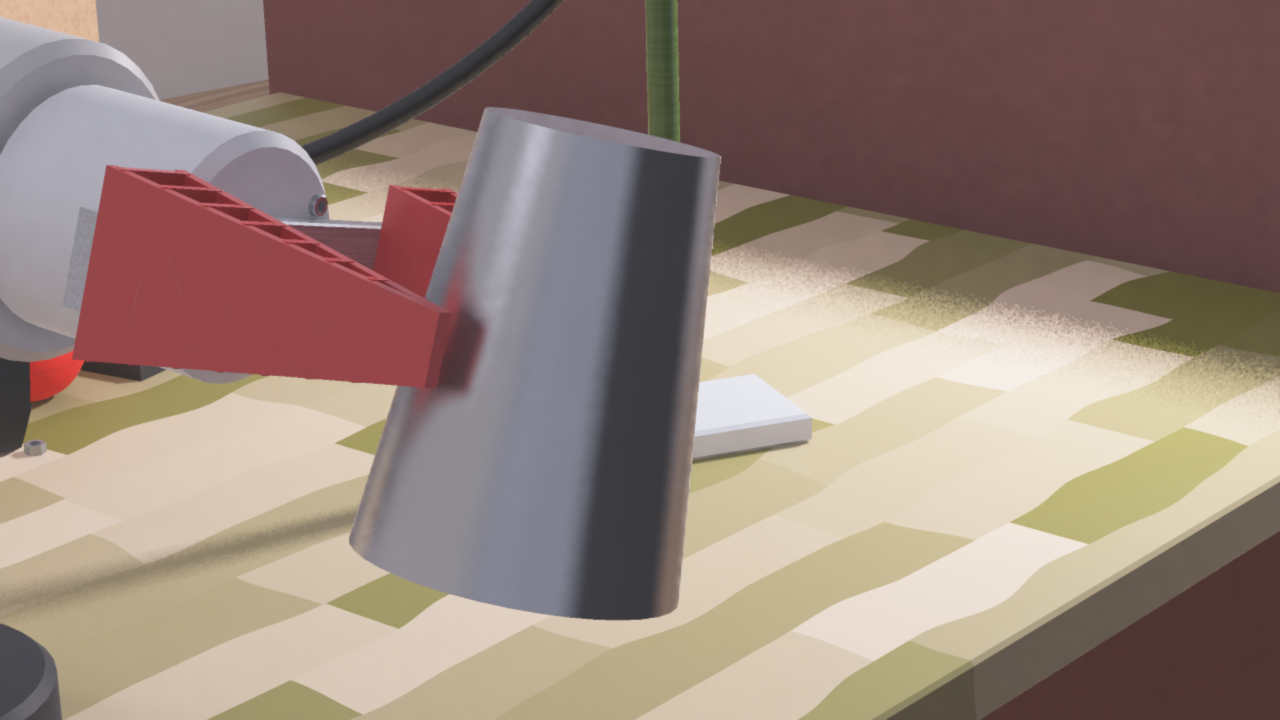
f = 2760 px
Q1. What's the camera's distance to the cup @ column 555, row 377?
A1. Approximately 51 centimeters.

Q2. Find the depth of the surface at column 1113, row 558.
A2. The surface at column 1113, row 558 sits about 123 centimeters away.

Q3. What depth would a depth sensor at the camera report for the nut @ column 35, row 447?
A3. Around 138 centimeters.

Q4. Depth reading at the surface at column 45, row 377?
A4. Its depth is about 143 centimeters.

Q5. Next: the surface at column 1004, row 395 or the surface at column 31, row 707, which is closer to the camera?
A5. I'd say the surface at column 31, row 707.

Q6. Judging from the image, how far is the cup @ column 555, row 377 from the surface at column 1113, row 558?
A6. It comes to 75 centimeters.

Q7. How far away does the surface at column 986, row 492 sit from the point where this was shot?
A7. 130 centimeters or so.

